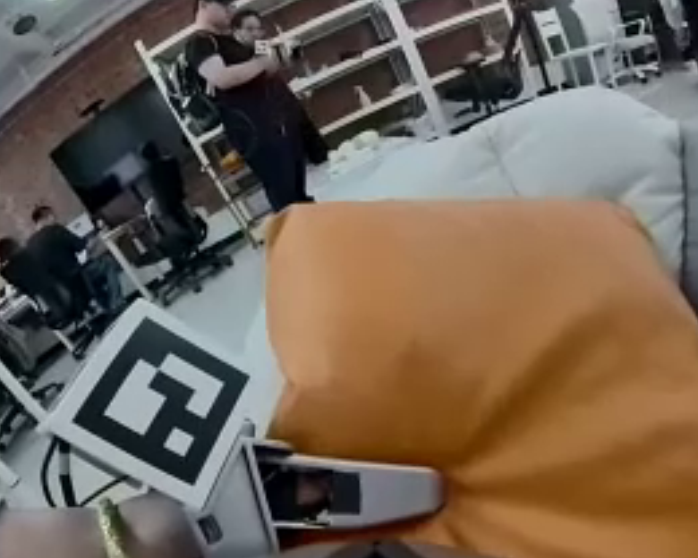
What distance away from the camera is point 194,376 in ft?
0.531

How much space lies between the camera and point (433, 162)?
48.8cm

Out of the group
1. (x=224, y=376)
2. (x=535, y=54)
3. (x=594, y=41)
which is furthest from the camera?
(x=535, y=54)

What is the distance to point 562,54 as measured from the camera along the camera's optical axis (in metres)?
3.145

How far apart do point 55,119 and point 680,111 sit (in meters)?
5.252

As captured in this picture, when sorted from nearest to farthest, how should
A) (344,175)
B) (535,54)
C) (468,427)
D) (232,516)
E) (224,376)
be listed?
1. (232,516)
2. (224,376)
3. (468,427)
4. (344,175)
5. (535,54)

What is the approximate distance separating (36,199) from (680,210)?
5162 millimetres

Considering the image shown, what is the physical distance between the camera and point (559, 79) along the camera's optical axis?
3516 millimetres

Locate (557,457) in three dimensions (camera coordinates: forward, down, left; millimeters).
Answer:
(203, 102, -121)

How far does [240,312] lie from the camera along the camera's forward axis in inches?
84.93

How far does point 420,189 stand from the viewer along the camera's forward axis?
472 mm

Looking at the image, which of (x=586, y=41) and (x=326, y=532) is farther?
(x=586, y=41)

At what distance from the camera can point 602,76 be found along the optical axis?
121.86 inches

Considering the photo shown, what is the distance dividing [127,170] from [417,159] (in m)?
3.776

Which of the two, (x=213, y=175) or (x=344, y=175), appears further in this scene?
(x=213, y=175)

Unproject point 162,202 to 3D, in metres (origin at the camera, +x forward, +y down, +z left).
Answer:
(2.982, -0.595, 1.397)

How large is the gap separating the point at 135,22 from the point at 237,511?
471.2 cm

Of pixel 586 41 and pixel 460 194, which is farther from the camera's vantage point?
pixel 586 41

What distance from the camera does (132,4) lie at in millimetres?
3415

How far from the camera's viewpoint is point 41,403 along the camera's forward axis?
2.703 m

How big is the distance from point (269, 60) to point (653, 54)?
3.555 meters

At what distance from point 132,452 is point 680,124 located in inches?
23.50

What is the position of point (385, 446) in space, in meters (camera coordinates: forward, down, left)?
(0.235, 0.103, -0.021)
